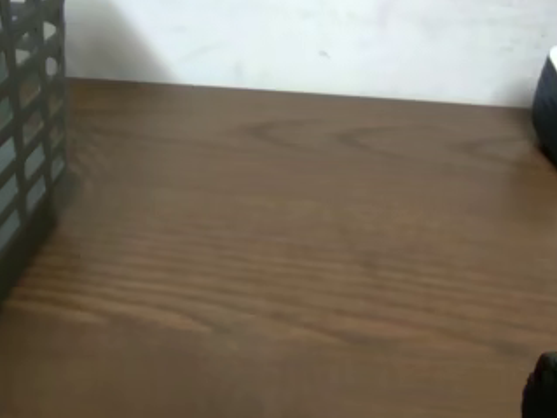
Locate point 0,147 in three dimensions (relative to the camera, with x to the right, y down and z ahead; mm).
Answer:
(-152, -33, 300)

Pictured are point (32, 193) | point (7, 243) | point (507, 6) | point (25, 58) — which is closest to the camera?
point (25, 58)

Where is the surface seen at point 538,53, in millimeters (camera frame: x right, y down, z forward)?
(266, -160, 584)

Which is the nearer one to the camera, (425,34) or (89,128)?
(89,128)

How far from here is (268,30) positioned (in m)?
0.58

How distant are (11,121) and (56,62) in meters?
0.07

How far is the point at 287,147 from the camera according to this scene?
20.18 inches

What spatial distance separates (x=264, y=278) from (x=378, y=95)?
1.058ft

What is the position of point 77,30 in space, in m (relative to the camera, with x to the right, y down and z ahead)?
(-0.216, -0.191, 0.589)

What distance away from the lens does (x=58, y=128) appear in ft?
1.20

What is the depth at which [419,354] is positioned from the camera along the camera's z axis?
0.33m

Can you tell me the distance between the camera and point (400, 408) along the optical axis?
0.30 metres

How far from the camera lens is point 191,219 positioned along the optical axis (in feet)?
1.37

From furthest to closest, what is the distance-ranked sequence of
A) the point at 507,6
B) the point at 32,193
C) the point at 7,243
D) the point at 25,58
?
the point at 507,6 > the point at 32,193 > the point at 7,243 > the point at 25,58

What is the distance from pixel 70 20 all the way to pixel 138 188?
0.26m

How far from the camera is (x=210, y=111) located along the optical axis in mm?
566

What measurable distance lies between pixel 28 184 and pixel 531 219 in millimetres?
362

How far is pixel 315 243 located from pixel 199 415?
15.5 cm

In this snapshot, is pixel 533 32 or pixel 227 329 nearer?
pixel 227 329

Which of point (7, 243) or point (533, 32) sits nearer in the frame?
point (7, 243)

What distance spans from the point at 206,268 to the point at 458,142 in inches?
11.48

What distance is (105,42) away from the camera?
595 mm

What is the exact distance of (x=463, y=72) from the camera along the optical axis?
0.60 metres
